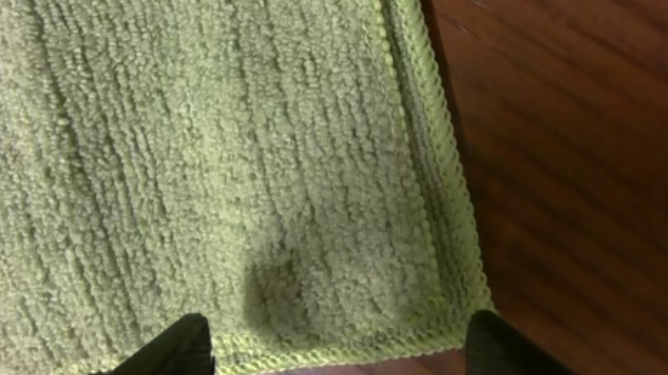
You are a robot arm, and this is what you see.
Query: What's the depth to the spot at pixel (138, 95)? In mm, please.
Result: 112 millimetres or so.
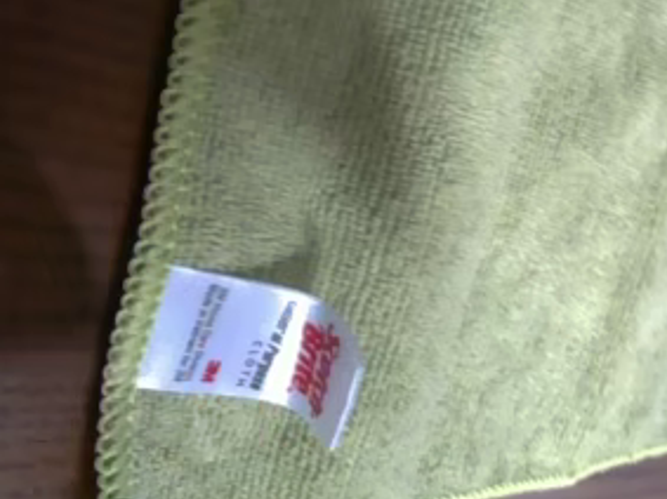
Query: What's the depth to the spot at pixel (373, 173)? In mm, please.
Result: 138 millimetres or so.
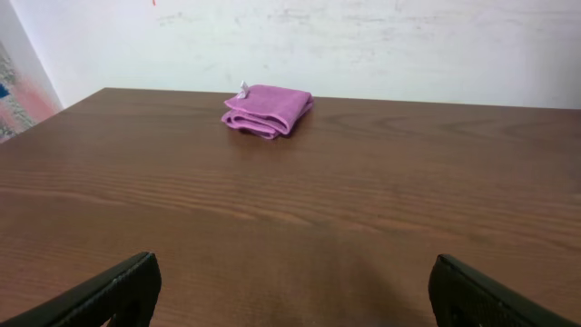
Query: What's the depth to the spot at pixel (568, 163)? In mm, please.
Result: 404 millimetres or so.
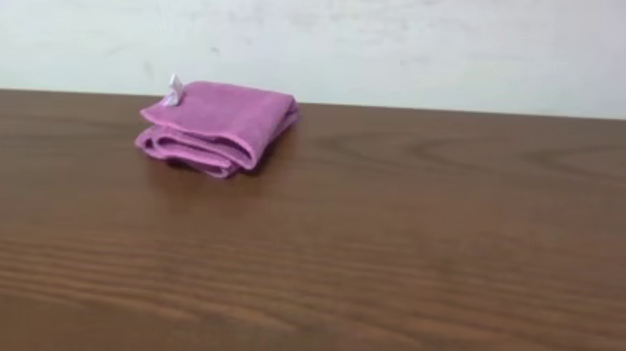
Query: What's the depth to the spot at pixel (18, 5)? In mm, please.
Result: 633 millimetres or so.
